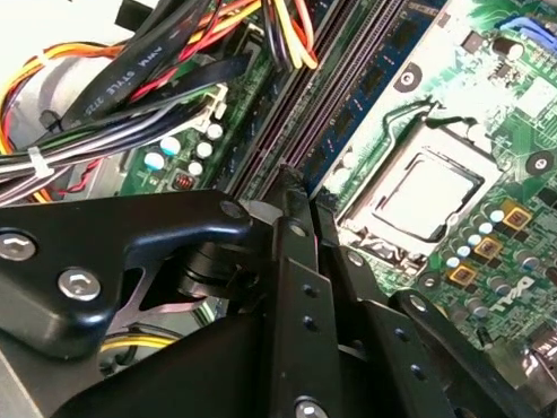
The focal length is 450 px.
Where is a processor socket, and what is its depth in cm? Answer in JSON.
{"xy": [436, 176], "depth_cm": 19.0}
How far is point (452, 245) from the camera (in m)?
0.211
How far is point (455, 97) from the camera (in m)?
0.176
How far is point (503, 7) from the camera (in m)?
0.158
